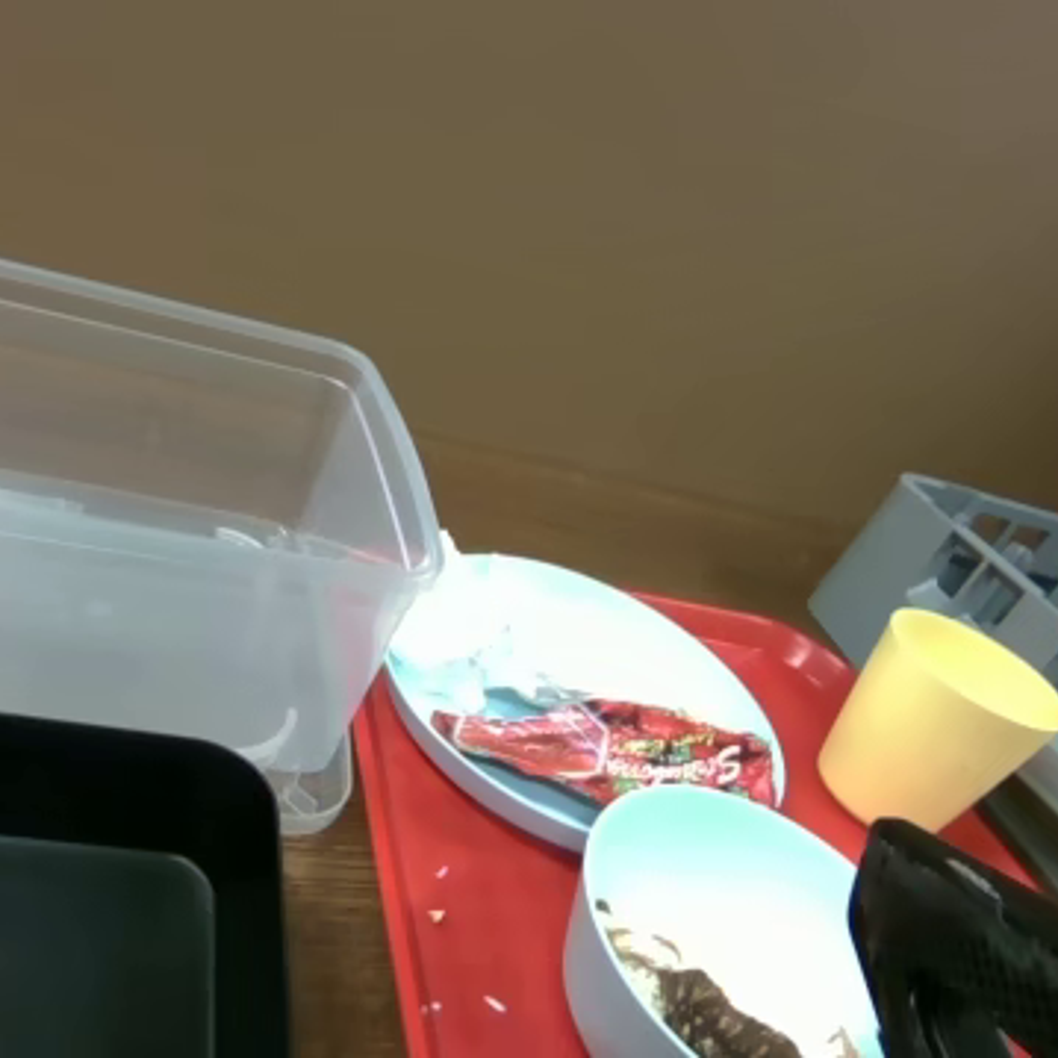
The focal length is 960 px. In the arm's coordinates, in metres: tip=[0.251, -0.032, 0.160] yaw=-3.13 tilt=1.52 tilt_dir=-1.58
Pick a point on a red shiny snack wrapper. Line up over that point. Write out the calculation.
Red shiny snack wrapper: at (608, 747)
Going straight down, the gripper lands: below the picture
Error right in the picture ≈ 0.135 m
Error up in the picture ≈ 0.218 m
Picture right, in the arm's axes = (cos(yaw), sin(yaw)) = (cos(-3.13), sin(-3.13)) = (-1.000, -0.012)
Picture up, in the arm's axes = (-sin(yaw), cos(yaw)) = (0.012, -1.000)
Move = error right * picture right + error up * picture up = 0.135 * (-1.000, -0.012) + 0.218 * (0.012, -1.000) = (-0.132, -0.220) m
Target = tip + move = (0.251, -0.032) + (-0.132, -0.220) = (0.119, -0.252) m
Distance to move = sqrt((-0.132)^2 + (-0.220)^2) = 0.257 m
Already lined up (within 0.02 m)? 0.257 >= 0.02, so no
